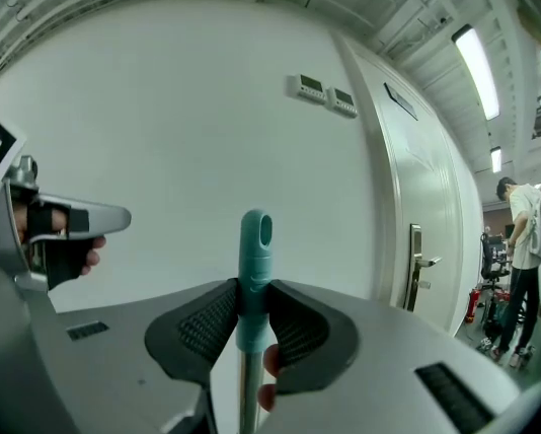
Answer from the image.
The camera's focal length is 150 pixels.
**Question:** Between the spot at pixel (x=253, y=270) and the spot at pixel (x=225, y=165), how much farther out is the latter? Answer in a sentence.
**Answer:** The front-to-back separation from the spot at pixel (x=253, y=270) back to the spot at pixel (x=225, y=165) is 159 mm.

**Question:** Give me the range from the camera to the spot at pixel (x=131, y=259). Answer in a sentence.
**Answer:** The z-distance from the camera to the spot at pixel (x=131, y=259) is 191 mm.

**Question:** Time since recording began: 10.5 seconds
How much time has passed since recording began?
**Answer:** 10.5 seconds

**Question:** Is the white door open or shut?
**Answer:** The white door is shut.

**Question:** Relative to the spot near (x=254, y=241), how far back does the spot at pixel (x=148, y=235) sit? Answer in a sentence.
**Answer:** Behind the spot near (x=254, y=241), at a greater camera distance, sits the spot at pixel (x=148, y=235), by 107 mm.

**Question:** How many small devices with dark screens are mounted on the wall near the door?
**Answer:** Two

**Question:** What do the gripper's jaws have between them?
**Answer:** A teal-green handle with a hole near its rounded top end.

